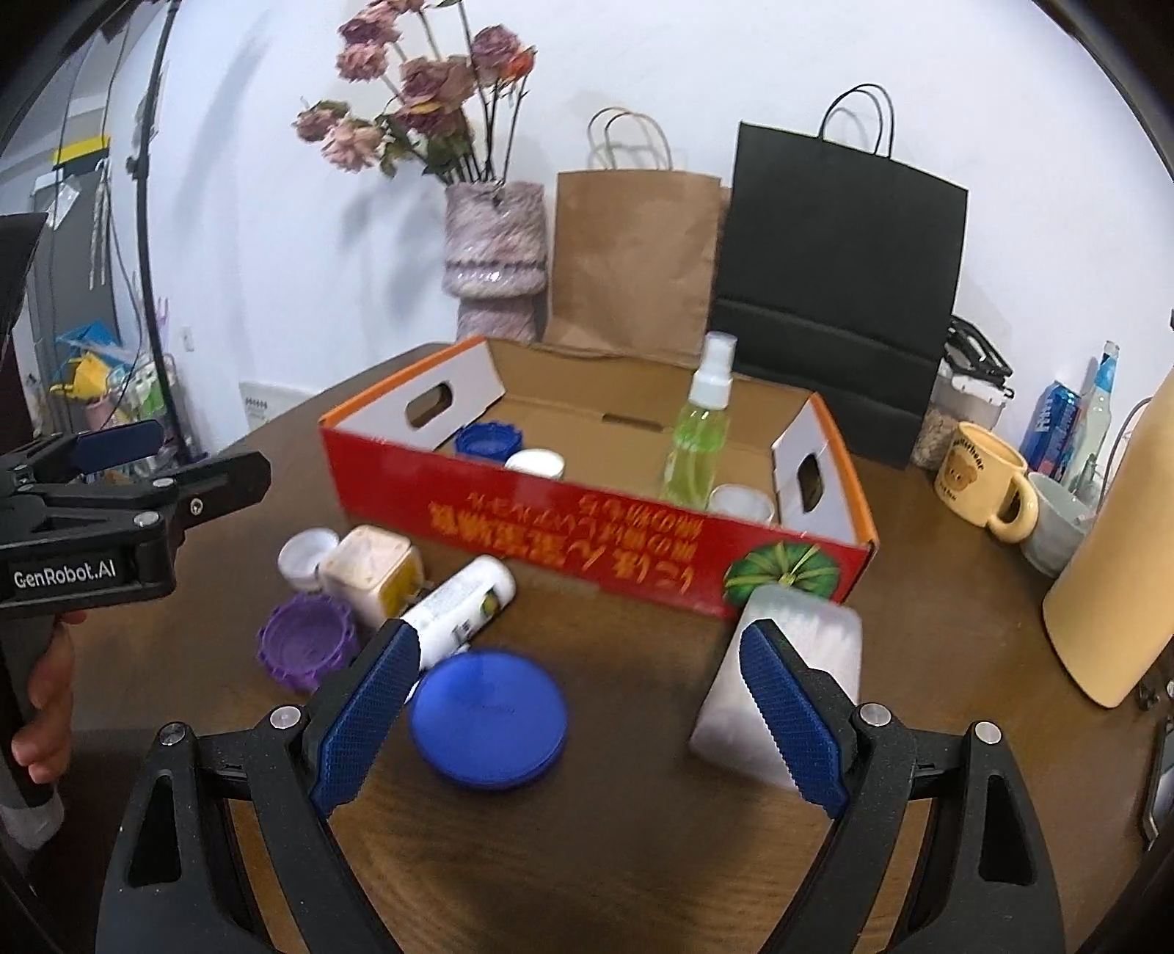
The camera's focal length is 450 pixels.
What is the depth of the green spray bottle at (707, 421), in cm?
26.6
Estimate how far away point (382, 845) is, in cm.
12.2
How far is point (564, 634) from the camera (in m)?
0.221
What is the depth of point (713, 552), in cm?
20.7
